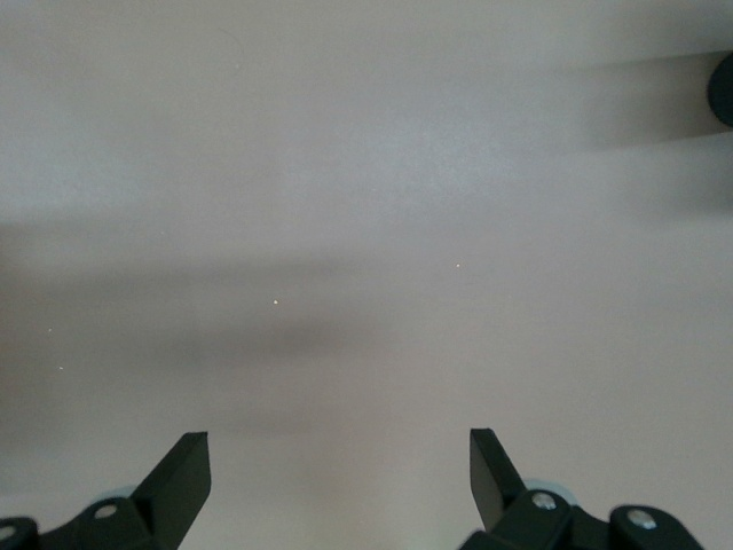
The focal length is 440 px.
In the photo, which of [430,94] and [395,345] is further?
[395,345]

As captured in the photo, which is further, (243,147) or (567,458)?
(567,458)

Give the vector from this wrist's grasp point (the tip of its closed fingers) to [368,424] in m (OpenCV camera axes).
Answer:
(0.009, 0.148, 0.460)

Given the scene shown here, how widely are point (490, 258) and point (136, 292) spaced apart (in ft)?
1.555

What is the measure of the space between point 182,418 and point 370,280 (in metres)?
0.332

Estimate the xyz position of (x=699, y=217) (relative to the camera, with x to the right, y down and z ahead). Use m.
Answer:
(0.430, -0.078, 0.573)

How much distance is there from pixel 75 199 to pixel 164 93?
7.16 inches

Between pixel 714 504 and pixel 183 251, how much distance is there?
836mm

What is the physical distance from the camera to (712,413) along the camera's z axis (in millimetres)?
620

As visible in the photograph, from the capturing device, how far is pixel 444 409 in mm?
619

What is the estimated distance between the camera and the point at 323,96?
0.548 meters

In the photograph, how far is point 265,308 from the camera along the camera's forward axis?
59.5 cm

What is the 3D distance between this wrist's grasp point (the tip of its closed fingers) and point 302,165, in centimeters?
45.3

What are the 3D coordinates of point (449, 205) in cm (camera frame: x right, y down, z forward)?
(10.3, -9.2, 57.1)

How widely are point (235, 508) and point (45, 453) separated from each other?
11.15 inches

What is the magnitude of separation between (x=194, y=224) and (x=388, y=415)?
37.0cm

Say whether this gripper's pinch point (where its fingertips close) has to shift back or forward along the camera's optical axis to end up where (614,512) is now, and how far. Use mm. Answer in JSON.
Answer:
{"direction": "back", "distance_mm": 65}

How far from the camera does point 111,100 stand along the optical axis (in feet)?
1.797

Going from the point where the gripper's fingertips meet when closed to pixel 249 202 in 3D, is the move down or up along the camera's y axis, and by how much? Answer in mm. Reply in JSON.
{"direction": "up", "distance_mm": 156}

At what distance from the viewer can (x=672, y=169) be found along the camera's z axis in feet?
1.845

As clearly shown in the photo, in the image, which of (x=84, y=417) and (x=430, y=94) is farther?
(x=84, y=417)

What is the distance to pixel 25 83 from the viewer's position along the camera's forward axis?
1.786ft

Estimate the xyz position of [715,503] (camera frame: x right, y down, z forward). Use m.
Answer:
(0.506, 0.332, 0.644)

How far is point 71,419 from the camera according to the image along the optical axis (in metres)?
0.623

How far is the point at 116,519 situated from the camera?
10.0 cm
